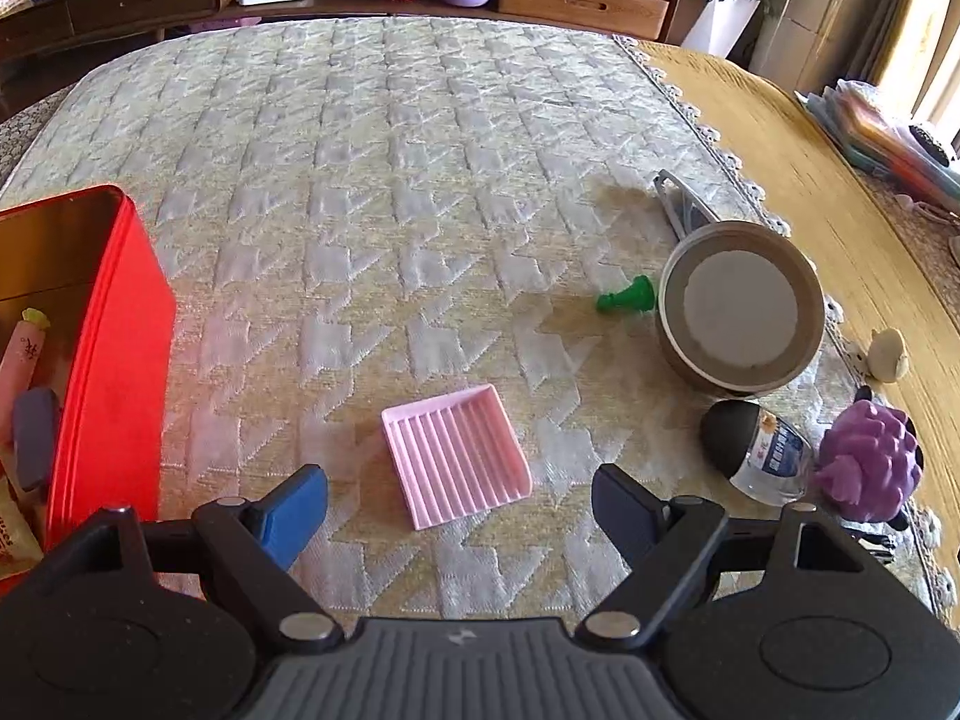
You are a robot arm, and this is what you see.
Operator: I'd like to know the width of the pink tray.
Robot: 4.3 cm
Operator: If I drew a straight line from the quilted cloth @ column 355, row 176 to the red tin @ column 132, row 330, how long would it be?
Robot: It's about 15.3 cm.
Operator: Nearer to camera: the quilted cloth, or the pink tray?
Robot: The pink tray is nearer.
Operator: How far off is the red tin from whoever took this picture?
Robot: It's 15.8 cm away.
